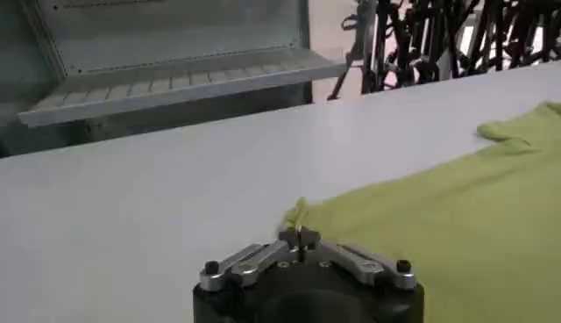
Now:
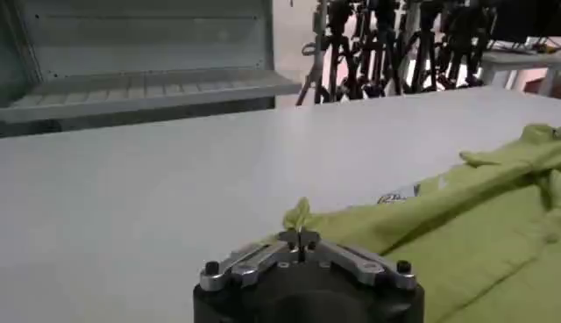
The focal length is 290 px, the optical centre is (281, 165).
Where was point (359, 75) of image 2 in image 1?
[411, 49]
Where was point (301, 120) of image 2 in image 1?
[363, 118]
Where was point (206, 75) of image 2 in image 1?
[235, 59]
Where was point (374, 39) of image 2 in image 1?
[429, 5]
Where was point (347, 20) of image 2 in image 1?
out of view
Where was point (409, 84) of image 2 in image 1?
[468, 56]
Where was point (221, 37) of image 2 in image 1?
[250, 15]
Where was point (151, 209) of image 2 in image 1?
[168, 290]
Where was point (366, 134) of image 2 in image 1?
[461, 138]
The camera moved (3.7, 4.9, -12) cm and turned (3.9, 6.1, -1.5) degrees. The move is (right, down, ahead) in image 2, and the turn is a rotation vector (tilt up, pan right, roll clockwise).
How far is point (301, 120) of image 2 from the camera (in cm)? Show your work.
In image 1: (363, 118)
Lens distortion: small
Without the rotation = (363, 118) rotated by (-3.9, -6.1, 1.5) degrees = (331, 141)
Parallax in x = 331 − 301 = 30 px
Pixels from centre = 331 − 281 = 50 px
Depth = (focal length × move right − pixels from centre × move ahead) / parallax = (290 × 3.7 − 50 × (-12)) / 30 = (1073 − (-600)) / 30 = 1673 / 30 = 55.8 cm
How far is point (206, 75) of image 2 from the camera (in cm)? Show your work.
In image 1: (235, 59)
Lens distortion: small
Without the rotation = (235, 59) rotated by (-3.9, -6.1, 1.5) degrees = (207, 77)
Parallax in y = 77 − 75 = 2 px, too small to triangulate
Depth by eye ≈ 117.6 cm
